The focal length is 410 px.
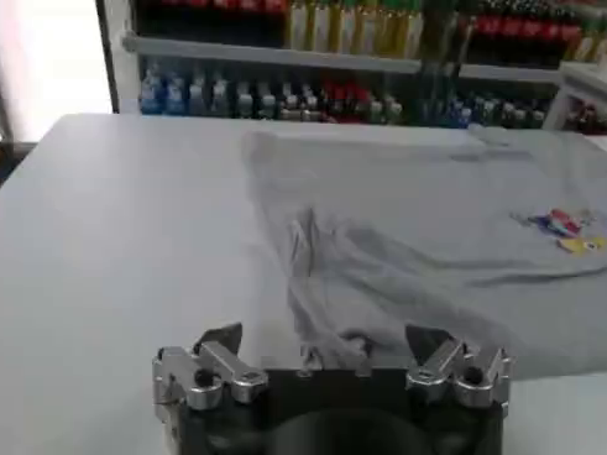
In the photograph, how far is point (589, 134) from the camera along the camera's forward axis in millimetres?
1543

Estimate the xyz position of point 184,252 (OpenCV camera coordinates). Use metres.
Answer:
(-0.091, 0.020, 0.313)

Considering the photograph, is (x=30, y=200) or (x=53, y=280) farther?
(x=30, y=200)

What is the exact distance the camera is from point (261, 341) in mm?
252

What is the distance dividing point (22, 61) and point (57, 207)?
1725mm

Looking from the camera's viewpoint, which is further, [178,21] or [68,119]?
[178,21]

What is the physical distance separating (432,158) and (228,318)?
0.35 meters

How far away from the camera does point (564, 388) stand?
247 millimetres

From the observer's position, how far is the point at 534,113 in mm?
1476

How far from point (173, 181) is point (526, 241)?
13.37 inches

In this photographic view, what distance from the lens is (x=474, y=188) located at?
45.8 centimetres

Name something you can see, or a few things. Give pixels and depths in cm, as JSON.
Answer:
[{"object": "rumpled shirt", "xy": [461, 249], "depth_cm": 35.7}]

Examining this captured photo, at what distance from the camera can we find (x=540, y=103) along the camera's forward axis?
1561mm

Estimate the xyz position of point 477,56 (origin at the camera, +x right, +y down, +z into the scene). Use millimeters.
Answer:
(572, -561, 1341)

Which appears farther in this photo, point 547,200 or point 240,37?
point 240,37

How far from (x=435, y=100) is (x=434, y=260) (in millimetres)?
1063

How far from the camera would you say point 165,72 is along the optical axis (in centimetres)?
137.7

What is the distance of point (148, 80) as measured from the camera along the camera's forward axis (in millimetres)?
1321
